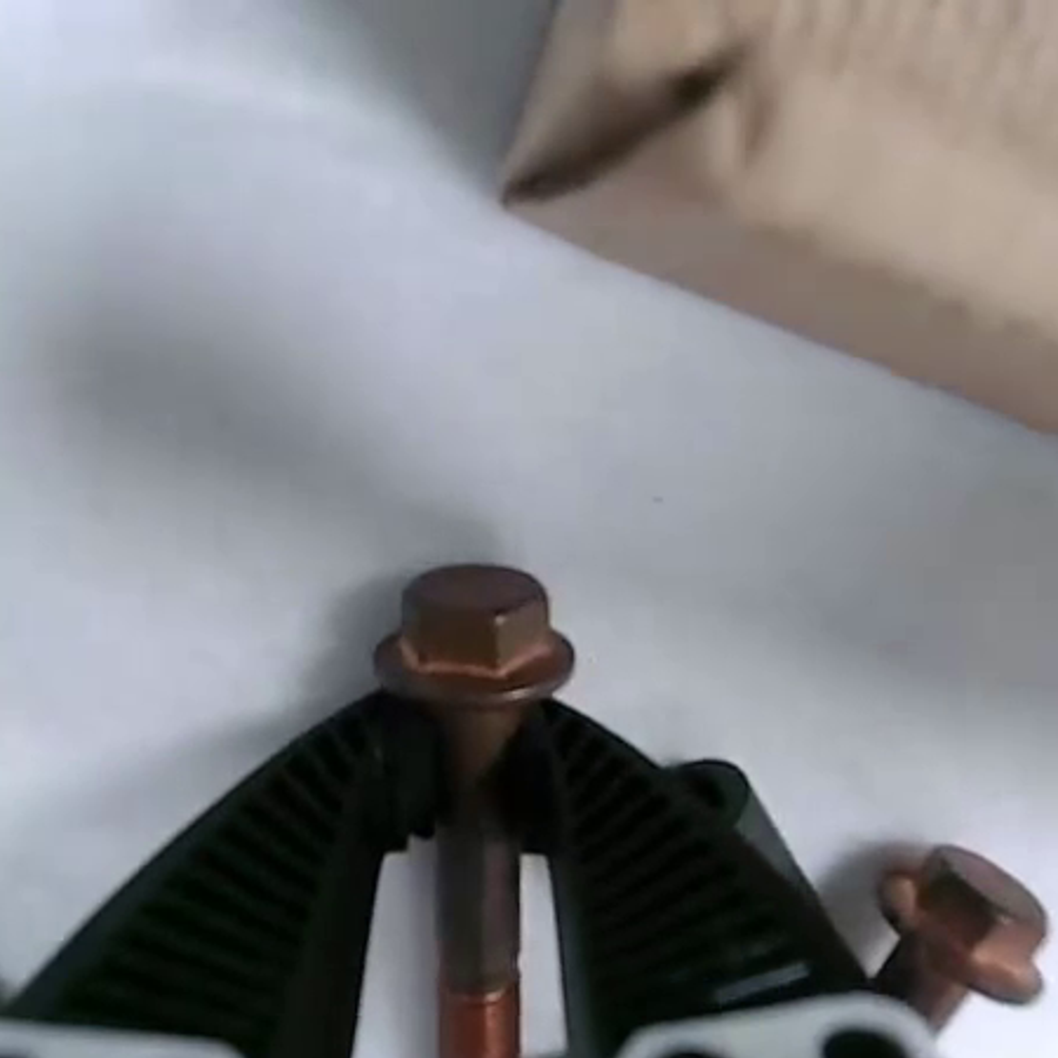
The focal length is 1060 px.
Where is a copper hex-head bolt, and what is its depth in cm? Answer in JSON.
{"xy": [972, 927], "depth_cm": 11.9}
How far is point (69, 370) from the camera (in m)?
0.112
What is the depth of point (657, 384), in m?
0.120
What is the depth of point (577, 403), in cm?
11.9
